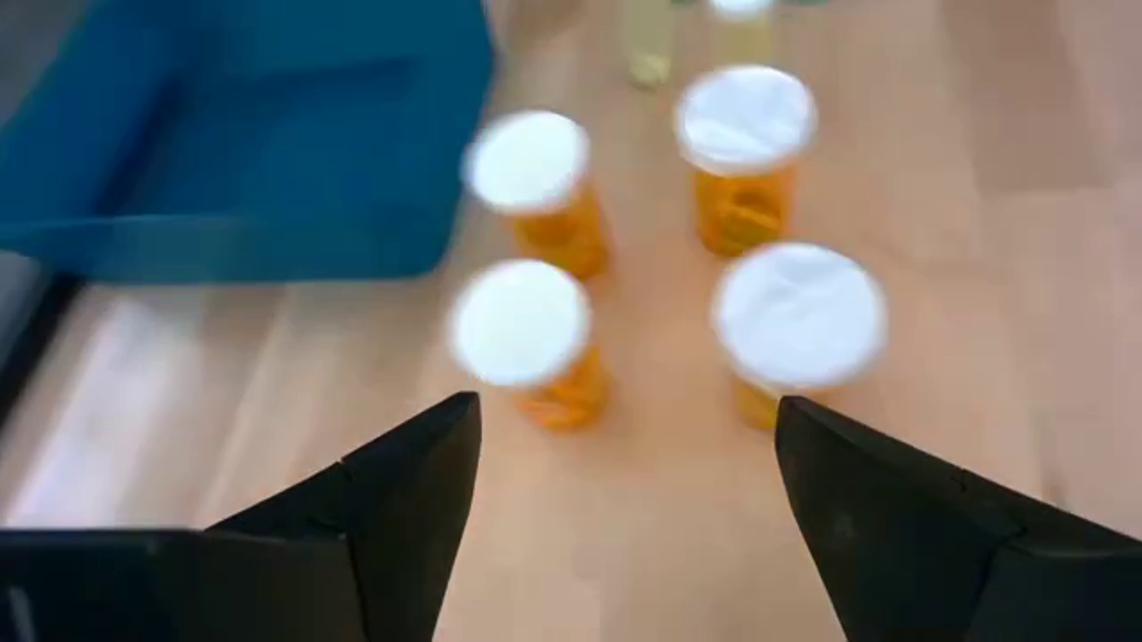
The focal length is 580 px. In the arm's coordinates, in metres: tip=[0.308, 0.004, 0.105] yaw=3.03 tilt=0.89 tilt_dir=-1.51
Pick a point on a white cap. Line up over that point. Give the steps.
White cap: pixel (798, 311)
Where the gripper would land: (673, 536)
Offset right in the picture ~ 0.044 m
Offset up in the picture ~ 0.047 m
Picture right, in the arm's axes = (cos(yaw), sin(yaw)) = (cos(3.03), sin(3.03)) = (-0.994, 0.111)
Picture up, in the arm's axes = (-sin(yaw), cos(yaw)) = (-0.111, -0.994)
Move = offset right * picture right + offset up * picture up = 0.044 * (-0.994, 0.111) + 0.047 * (-0.111, -0.994) = (-0.049, -0.042) m
New position = tip + move = (0.308, 0.004) + (-0.049, -0.042) = (0.259, -0.038) m
Distance to move = sqrt((-0.049)**2 + (-0.042)**2) = 0.065 m
Lined up before moving (within 0.02 m)? 0.065 >= 0.02, so no
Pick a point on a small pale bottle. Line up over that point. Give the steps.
Small pale bottle: pixel (645, 27)
Where the gripper would land: (673, 536)
Offset right in the picture ~ 0.009 m, ignoring height (the point only appears left of the landing spot because of the viewpoint)
Offset up in the picture ~ 0.275 m
Picture right, in the arm's axes = (cos(yaw), sin(yaw)) = (cos(3.03), sin(3.03)) = (-0.994, 0.111)
Picture up, in the arm's axes = (-sin(yaw), cos(yaw)) = (-0.111, -0.994)
Move = offset right * picture right + offset up * picture up = 0.009 * (-0.994, 0.111) + 0.275 * (-0.111, -0.994) = (-0.039, -0.272) m
New position = tip + move = (0.308, 0.004) + (-0.039, -0.272) = (0.269, -0.268) m
Distance to move = sqrt((-0.039)**2 + (-0.272)**2) = 0.275 m
Lined up before moving (within 0.02 m)? 0.275 >= 0.02, so no
